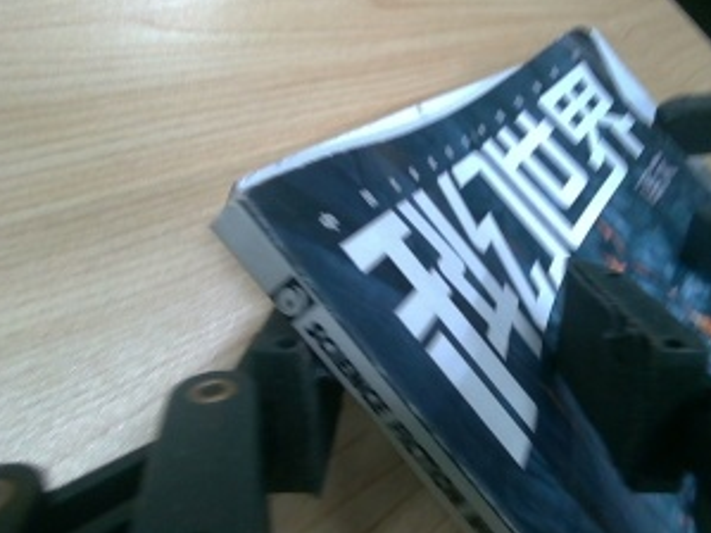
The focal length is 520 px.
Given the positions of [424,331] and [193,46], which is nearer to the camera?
[424,331]

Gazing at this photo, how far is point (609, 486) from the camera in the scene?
92 millimetres

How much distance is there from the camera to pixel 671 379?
6.6 cm

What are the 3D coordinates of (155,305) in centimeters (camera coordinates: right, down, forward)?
(-4.4, 0.9, 11.9)

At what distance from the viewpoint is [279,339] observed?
81 mm

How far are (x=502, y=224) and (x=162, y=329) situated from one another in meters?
0.08

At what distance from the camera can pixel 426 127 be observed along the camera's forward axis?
134mm

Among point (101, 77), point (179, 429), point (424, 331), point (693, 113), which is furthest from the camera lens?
point (693, 113)

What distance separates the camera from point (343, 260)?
88 millimetres

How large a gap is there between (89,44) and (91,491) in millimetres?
126

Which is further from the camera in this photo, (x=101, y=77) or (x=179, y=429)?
(x=101, y=77)

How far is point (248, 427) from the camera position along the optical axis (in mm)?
62

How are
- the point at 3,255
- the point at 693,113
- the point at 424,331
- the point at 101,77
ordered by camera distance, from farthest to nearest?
the point at 693,113 → the point at 101,77 → the point at 3,255 → the point at 424,331

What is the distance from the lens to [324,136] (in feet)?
0.53

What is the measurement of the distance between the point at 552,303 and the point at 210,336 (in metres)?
0.08

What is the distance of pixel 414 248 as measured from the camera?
0.322ft

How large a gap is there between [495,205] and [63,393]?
4.08 inches

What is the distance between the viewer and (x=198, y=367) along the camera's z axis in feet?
0.38

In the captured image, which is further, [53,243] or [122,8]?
[122,8]

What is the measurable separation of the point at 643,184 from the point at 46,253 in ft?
0.59

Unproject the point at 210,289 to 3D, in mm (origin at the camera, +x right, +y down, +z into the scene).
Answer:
(-34, 5, 126)

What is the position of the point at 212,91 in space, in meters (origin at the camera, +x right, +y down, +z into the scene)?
(-0.041, -0.051, 0.154)

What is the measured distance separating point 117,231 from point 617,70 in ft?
0.64
